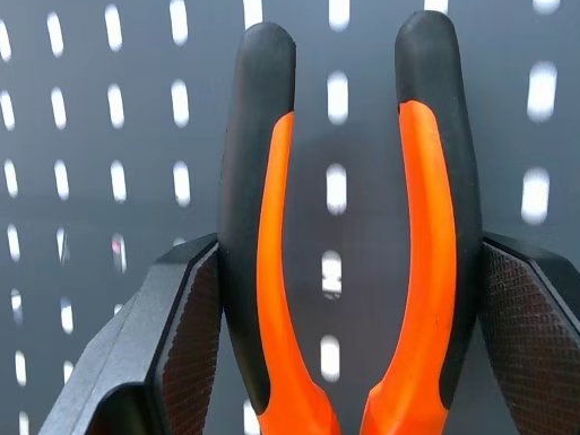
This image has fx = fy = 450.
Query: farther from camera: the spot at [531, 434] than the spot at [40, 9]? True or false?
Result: false
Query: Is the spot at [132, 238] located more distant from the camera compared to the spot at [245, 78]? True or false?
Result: true
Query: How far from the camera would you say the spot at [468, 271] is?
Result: 0.082 m
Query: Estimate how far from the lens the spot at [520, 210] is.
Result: 0.110 m
